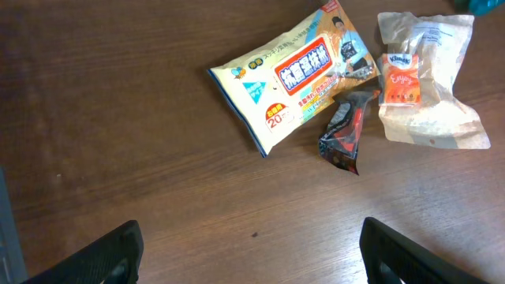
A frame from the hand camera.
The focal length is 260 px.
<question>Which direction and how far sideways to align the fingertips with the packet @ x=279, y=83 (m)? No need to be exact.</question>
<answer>0.04 m right</answer>
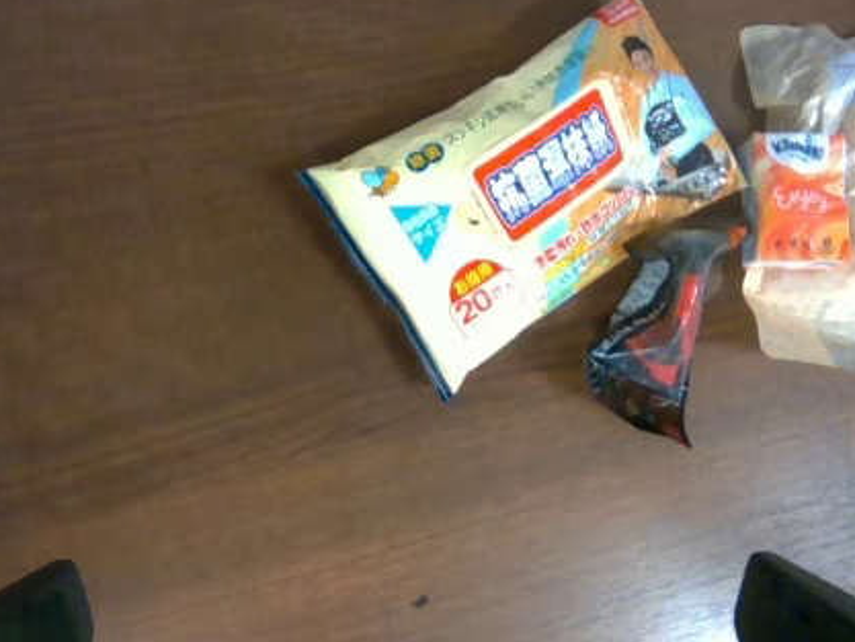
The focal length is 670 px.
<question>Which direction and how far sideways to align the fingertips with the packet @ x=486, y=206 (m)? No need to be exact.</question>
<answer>0.04 m right</answer>
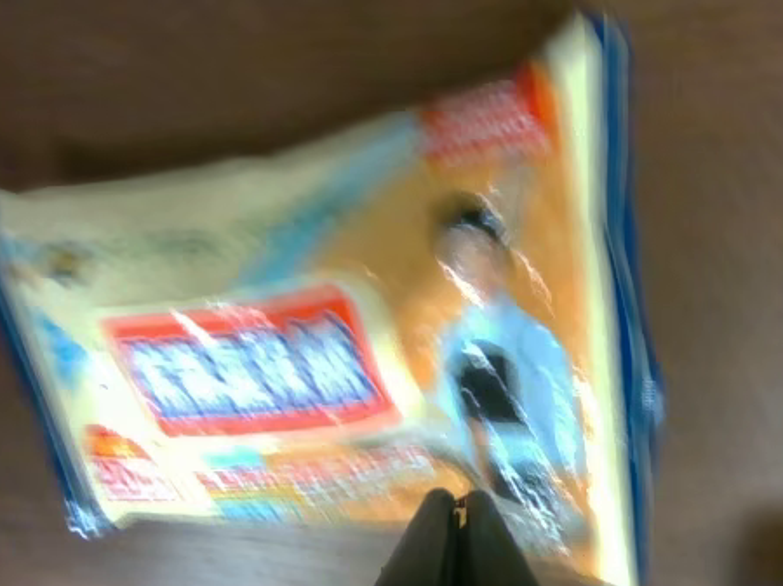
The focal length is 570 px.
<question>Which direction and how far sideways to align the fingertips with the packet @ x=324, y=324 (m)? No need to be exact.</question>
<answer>0.04 m left</answer>
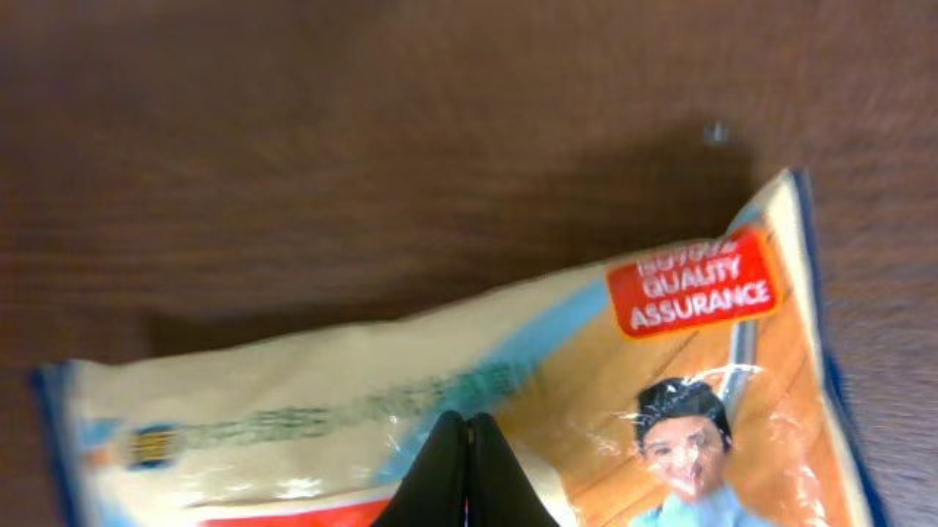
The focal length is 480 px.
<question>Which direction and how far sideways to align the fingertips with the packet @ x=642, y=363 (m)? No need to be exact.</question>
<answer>0.04 m right</answer>
